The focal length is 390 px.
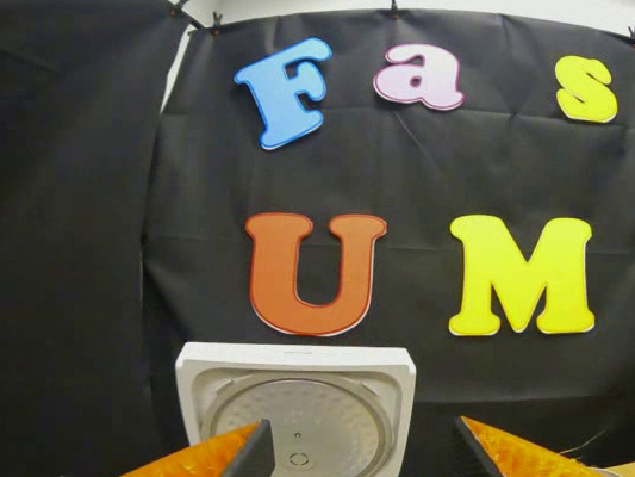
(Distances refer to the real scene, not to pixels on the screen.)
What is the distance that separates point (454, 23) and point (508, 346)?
1.031 meters

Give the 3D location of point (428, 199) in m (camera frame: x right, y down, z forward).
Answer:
(0.257, -0.105, 0.856)

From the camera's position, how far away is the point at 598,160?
0.748 metres

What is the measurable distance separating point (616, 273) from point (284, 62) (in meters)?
1.081

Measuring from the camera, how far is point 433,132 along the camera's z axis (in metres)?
0.877

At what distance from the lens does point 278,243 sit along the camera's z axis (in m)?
0.898

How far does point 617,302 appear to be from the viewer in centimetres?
68.1

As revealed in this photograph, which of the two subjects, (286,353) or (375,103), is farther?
(375,103)

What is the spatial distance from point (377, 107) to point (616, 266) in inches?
29.85

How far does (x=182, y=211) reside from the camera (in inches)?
36.25

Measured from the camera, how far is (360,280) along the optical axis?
85.4 centimetres

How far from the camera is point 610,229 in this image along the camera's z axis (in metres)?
0.722

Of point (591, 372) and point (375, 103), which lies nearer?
point (591, 372)

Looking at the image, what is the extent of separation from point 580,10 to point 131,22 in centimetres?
139.2

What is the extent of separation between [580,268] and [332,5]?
3.725 feet

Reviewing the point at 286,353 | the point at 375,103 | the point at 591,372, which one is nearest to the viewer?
the point at 286,353

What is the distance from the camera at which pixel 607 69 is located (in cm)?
77.0

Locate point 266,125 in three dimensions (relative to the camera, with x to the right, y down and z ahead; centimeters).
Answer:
(-14.1, -33.3, 95.0)

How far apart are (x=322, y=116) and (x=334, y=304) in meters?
0.536

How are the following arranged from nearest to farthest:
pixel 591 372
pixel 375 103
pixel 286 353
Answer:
pixel 286 353 < pixel 591 372 < pixel 375 103

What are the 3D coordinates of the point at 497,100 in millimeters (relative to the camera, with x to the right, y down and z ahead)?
(453, -419, 852)

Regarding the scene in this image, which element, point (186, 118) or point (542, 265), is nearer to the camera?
point (542, 265)

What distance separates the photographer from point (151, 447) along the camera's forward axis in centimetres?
78.2
